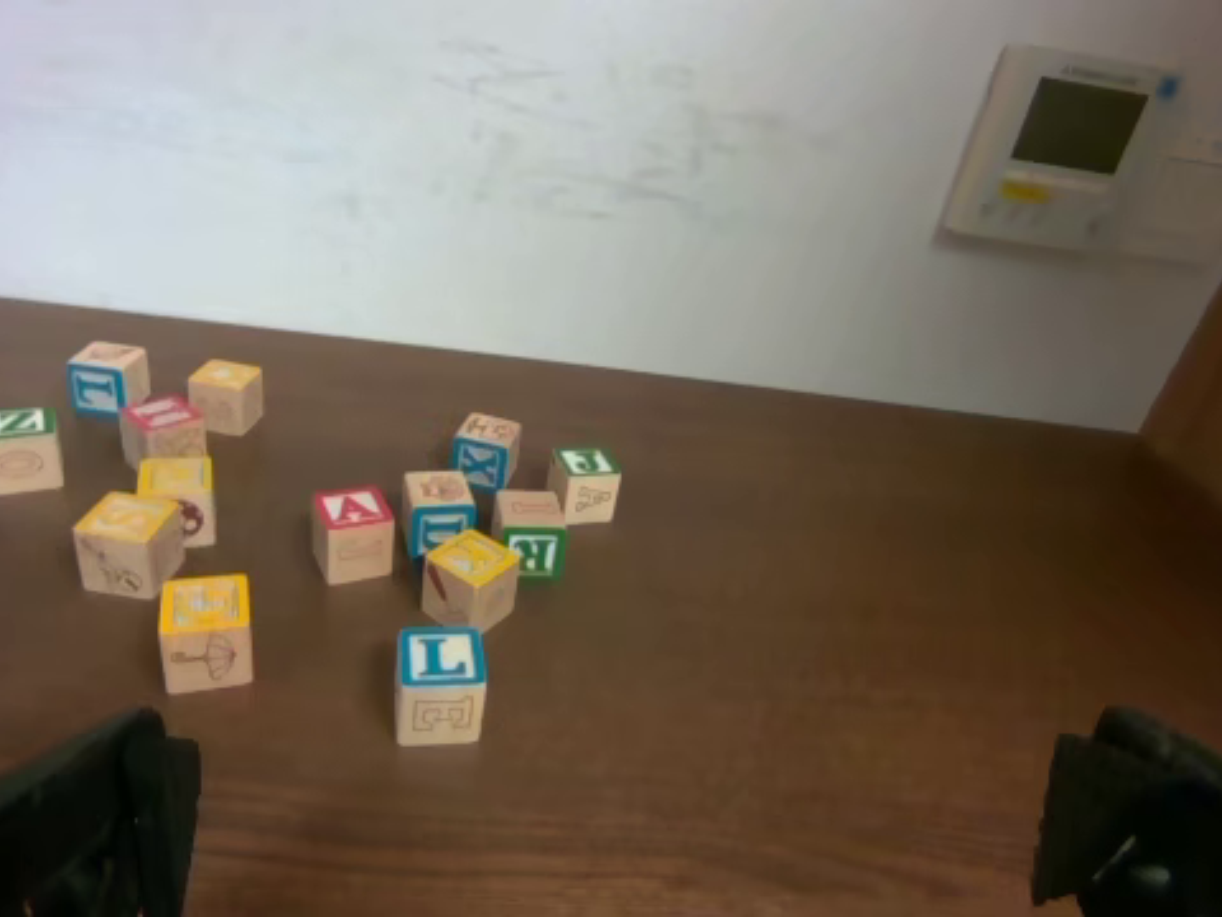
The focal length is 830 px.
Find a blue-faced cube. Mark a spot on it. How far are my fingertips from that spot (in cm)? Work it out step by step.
Where the fingertips would meet: at (576, 759), depth ≈ 9.5 cm
Blue-faced cube: at (487, 436), depth ≈ 45.1 cm
Forward = object depth - fingertip depth = 45.1 - 9.5 = 35.6 cm
Right of the fingertips ≈ -4.9 cm
Down from the fingertips ≈ -4.5 cm
Straight-line distance = √(forward² + right² + down²) = √(35.6² + (-4.9)² + (-4.5)²) = 36.2 cm
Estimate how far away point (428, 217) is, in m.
0.588
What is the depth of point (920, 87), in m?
0.573
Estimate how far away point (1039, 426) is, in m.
0.683
